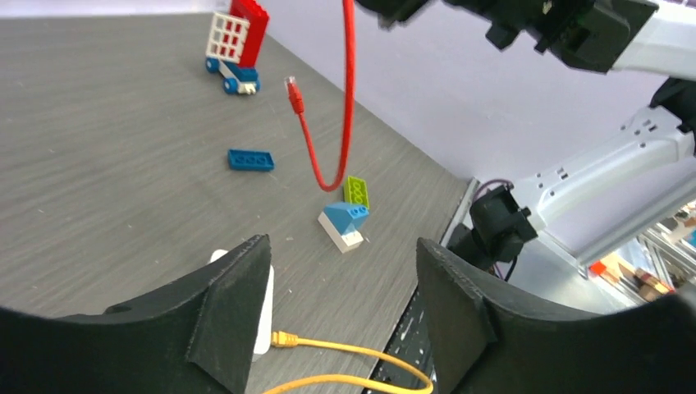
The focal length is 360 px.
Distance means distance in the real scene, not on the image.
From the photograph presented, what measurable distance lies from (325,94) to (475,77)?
1.046ft

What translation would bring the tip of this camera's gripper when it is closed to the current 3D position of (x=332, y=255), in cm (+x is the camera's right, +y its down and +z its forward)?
(-1.8, 5.8, 33.1)

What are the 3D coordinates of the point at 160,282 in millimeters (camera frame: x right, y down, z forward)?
(-188, 84, 354)

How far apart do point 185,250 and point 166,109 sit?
0.254m

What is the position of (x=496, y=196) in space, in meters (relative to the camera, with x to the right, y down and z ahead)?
(0.211, -0.004, 0.501)

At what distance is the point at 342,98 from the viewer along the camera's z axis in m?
0.812

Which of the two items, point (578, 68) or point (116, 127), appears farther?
point (116, 127)

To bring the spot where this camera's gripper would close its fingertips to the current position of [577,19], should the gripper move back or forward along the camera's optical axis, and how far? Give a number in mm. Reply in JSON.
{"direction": "forward", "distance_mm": 105}

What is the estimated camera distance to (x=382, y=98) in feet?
2.720

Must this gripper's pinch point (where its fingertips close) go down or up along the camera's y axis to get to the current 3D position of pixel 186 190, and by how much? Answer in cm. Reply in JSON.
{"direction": "up", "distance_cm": 2.9}

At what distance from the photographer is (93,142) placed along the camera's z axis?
16.93 inches

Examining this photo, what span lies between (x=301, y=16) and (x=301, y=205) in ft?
1.808

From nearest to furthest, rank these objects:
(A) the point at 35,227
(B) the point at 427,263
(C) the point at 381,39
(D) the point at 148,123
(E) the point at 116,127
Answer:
(B) the point at 427,263
(A) the point at 35,227
(E) the point at 116,127
(D) the point at 148,123
(C) the point at 381,39

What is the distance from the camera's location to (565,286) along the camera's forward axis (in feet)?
2.253

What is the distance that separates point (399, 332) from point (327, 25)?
69.5cm

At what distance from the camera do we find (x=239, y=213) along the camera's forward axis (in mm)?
458

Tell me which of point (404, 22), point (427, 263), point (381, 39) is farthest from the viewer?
point (381, 39)

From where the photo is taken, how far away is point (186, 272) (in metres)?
0.374

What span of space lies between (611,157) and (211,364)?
0.507 m

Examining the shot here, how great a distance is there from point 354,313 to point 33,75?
1.697ft

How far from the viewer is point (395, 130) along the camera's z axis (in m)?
0.843

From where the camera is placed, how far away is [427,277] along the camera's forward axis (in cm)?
11.8

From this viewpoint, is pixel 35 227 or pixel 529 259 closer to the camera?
pixel 35 227

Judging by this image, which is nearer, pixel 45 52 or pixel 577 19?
pixel 577 19

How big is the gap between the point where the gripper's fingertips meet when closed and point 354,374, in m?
0.286

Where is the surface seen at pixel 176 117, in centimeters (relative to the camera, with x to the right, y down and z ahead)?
(-25.5, -12.2, 52.5)

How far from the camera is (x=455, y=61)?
2.391ft
